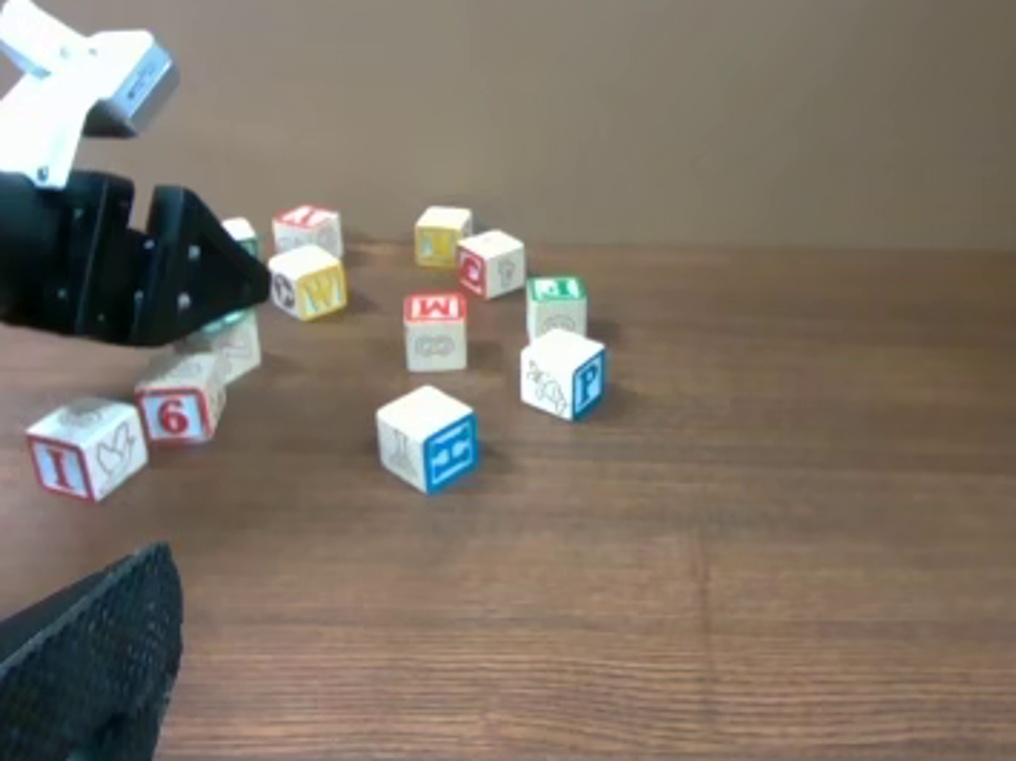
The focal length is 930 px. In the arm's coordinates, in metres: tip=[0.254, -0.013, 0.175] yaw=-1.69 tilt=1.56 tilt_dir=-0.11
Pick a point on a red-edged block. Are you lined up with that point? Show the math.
Red-edged block: at (439, 307)
Where the gripper would land if lowered vertically: below the picture
Gap right in the picture ≈ -0.094 m
Gap up in the picture ≈ 0.357 m
Picture right, in the arm's axes = (cos(yaw), sin(yaw)) = (cos(-1.69), sin(-1.69)) = (-0.119, -0.993)
Picture up, in the arm's axes = (-sin(yaw), cos(yaw)) = (0.993, -0.119)
Move = gap right · picture right + gap up · picture up = -0.094 · (-0.119, -0.993) + 0.357 · (0.993, -0.119) = (0.366, 0.051) m
New position = tip + move = (0.254, -0.013) + (0.366, 0.051) = (0.620, 0.038) m
Length of the move = √(0.366² + 0.051²) = 0.370 m
Lined up (within 0.02 m)? 0.370 ≥ 0.02, so no
